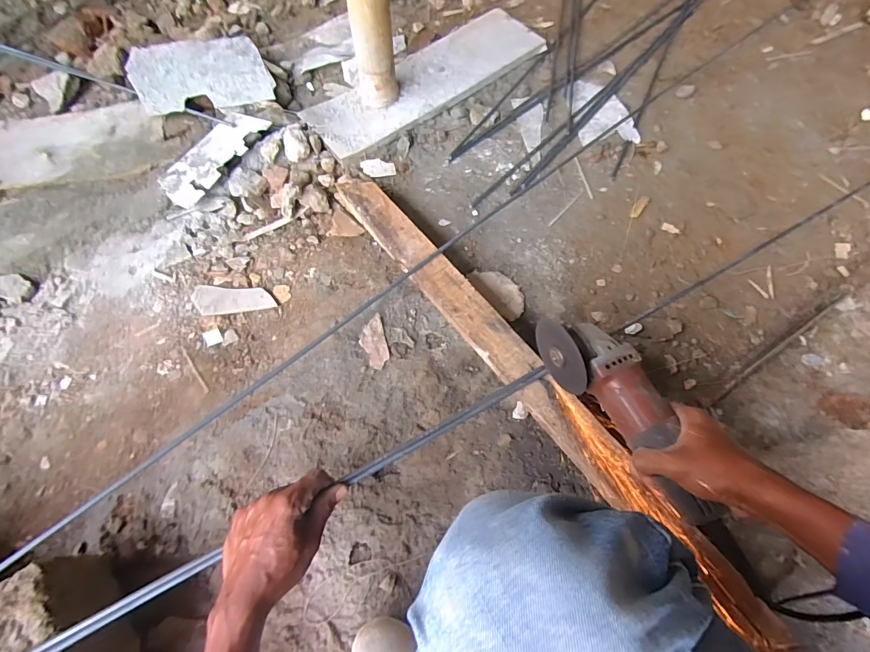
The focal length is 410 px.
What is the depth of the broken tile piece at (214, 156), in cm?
72.6
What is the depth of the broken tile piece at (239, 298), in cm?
65.3
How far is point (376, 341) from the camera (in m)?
0.629
